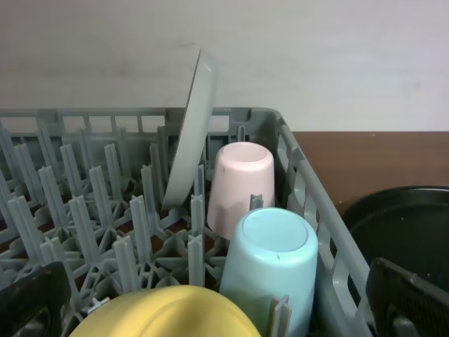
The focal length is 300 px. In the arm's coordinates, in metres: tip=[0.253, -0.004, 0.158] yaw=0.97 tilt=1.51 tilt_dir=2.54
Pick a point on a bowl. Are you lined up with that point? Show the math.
Bowl: at (163, 314)
Spot straight below the gripper: below the image
Offset right in the image ~ -0.026 m
Offset up in the image ~ 0.025 m
Image right, in the arm's axes = (cos(yaw), sin(yaw)) = (cos(0.97), sin(0.97)) = (0.565, 0.825)
Image up, in the arm's axes = (-sin(yaw), cos(yaw)) = (-0.825, 0.565)
Move = offset right * image right + offset up * image up = -0.026 * (0.565, 0.825) + 0.025 * (-0.825, 0.565) = (-0.035, -0.007) m
Target = tip + move = (0.253, -0.004) + (-0.035, -0.007) = (0.218, -0.011) m
Distance to move = sqrt((-0.035)**2 + (-0.007)**2) = 0.036 m
Lined up (within 0.02 m)? 0.036 >= 0.02, so no
